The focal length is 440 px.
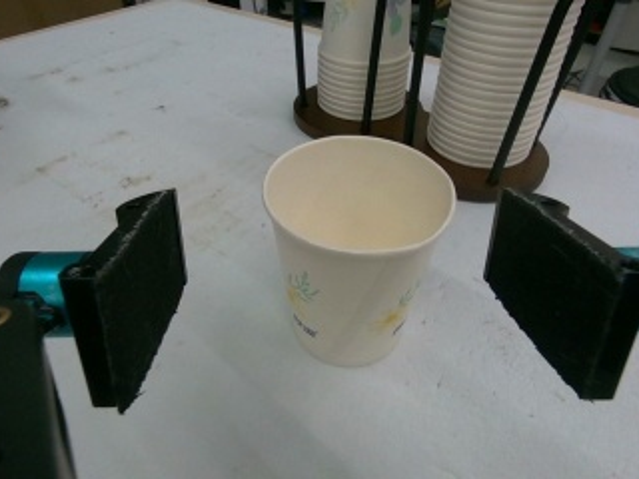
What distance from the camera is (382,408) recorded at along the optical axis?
17.9 cm

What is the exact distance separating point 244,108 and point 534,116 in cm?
22.9

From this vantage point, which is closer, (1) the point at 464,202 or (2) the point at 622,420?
(2) the point at 622,420

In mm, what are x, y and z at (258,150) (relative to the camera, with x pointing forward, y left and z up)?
(329, 47, 68)

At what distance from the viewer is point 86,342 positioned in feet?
0.213

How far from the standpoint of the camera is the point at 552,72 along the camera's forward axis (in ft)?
0.855

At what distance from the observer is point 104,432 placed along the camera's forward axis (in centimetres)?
16.8

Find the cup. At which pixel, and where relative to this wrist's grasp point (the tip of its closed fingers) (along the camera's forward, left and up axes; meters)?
[358, 262], offset (0.028, -0.008, -0.001)

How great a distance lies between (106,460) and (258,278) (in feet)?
0.348

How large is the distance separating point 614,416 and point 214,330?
0.568 feet

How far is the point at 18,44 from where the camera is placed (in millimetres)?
503

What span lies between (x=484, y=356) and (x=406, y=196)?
0.269 ft

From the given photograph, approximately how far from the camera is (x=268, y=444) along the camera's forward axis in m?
0.167

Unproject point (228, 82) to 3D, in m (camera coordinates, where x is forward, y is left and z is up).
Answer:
(0.422, 0.089, 0.154)

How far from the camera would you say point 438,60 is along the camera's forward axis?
1.518ft

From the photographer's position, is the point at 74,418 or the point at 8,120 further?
the point at 8,120

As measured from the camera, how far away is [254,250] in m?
0.247

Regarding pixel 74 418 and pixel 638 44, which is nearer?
pixel 74 418
